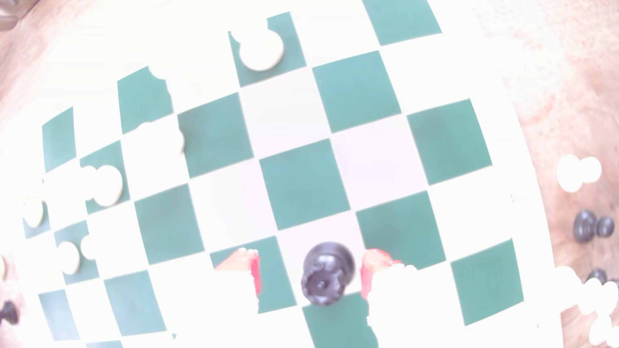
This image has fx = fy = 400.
(1) distance camera point [363, 70]
Solution: 7.6 inches.
(2) what depth is point [385, 177] at
Solution: 7.4 inches.
(3) Need depth of point [293, 86] from the camera.
Solution: 7.6 inches.
(4) How far away does point [429, 63] sit from the point where this was shot?
Solution: 7.5 inches.
(5) depth from camera for point [418, 113]
Solution: 7.5 inches.
